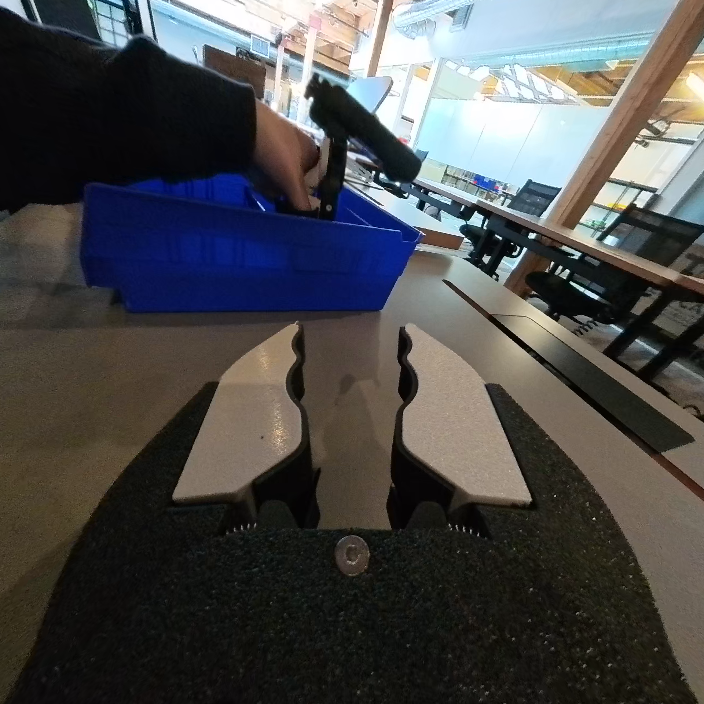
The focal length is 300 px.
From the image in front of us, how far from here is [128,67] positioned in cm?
18.4

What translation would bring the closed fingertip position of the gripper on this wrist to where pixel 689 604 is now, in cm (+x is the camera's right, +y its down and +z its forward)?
(20.3, 16.2, 3.5)

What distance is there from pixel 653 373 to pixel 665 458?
1666mm

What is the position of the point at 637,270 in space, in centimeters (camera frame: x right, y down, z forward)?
(120.4, -34.4, 124.4)

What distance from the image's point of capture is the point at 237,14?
4.627 metres

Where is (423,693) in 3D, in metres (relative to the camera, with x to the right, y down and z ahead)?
(0.009, 0.042, 0.036)

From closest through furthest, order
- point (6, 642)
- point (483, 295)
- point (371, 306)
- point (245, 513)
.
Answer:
point (245, 513) < point (6, 642) < point (371, 306) < point (483, 295)

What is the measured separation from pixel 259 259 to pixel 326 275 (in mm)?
69

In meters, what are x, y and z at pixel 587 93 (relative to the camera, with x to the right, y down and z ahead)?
(2.895, -3.169, 3.623)

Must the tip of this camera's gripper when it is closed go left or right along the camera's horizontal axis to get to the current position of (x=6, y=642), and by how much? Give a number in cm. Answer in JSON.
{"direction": "left", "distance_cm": 11.8}

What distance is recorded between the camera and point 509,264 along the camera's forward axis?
422.0 centimetres

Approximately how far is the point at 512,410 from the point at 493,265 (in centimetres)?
256.2

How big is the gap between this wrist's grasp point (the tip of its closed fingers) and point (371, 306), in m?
0.225

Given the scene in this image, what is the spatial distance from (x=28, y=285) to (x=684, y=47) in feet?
10.709

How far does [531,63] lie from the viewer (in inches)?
161.98

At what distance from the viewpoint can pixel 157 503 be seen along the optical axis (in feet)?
0.196

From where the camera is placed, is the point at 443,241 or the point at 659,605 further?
the point at 443,241

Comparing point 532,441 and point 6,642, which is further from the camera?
point 6,642

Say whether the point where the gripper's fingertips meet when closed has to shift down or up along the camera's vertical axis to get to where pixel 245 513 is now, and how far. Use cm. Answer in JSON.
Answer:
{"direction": "down", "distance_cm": 4.5}

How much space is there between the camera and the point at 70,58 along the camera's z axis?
178 mm

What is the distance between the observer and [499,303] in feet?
1.733

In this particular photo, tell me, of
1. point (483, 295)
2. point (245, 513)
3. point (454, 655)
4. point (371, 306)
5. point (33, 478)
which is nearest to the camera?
point (454, 655)

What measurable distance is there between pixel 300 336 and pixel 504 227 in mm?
2174

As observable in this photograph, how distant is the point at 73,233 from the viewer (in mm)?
326

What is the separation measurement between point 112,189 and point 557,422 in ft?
1.307

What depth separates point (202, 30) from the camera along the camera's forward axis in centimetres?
455.4

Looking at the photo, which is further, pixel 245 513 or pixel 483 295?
pixel 483 295
